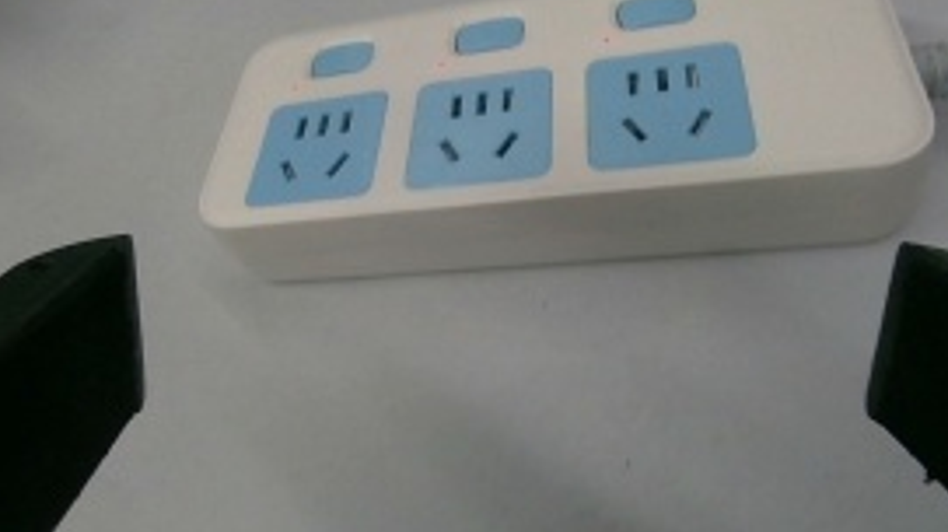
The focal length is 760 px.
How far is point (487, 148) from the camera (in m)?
0.17
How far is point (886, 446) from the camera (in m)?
0.14
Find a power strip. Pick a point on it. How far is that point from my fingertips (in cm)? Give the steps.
Where the fingertips would meet: at (485, 247), depth: about 11.2 cm
Power strip: at (680, 110), depth: about 16.5 cm
Ahead = object depth - fingertip depth = 16.5 - 11.2 = 5.3 cm
Right of the fingertips: about 4.6 cm
Down from the fingertips: about -2.7 cm
Distance = sqrt(ahead^2 + right^2 + down^2) = sqrt(5.3^2 + 4.6^2 + (-2.7)^2) = 7.5 cm
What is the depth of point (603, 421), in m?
0.16
